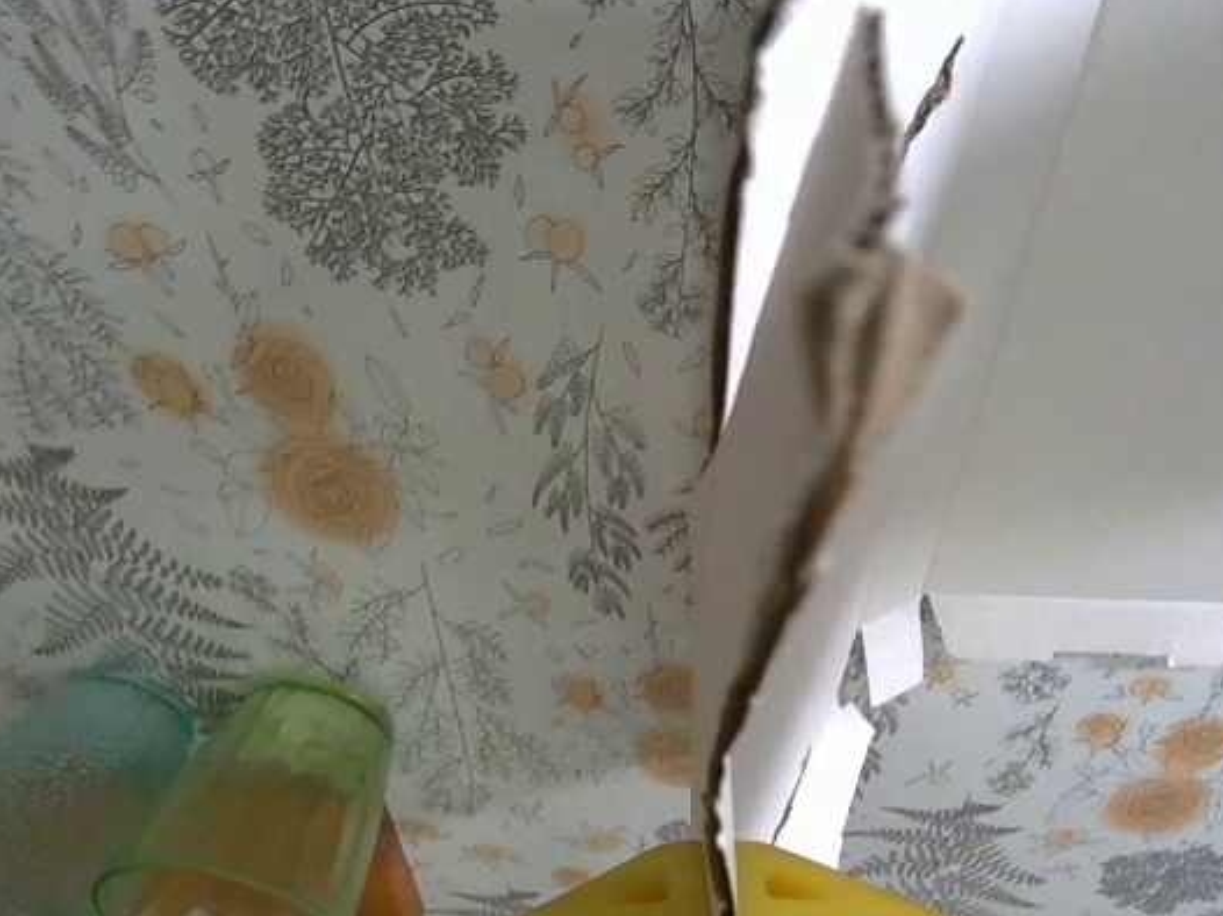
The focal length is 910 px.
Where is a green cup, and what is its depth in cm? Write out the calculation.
Pixel: (289, 884)
Edge pixels: (167, 795), (368, 862)
Size in the image = √((368 − 167)² + (862 − 795)²) = 212 px
Physical size ≈ 7.2 cm
Depth = focal length × physical size / size in the image = 910 × 7.2 / 212 = 30.9 cm
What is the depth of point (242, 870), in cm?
28.8
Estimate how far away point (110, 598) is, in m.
0.339
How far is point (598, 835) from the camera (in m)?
0.417
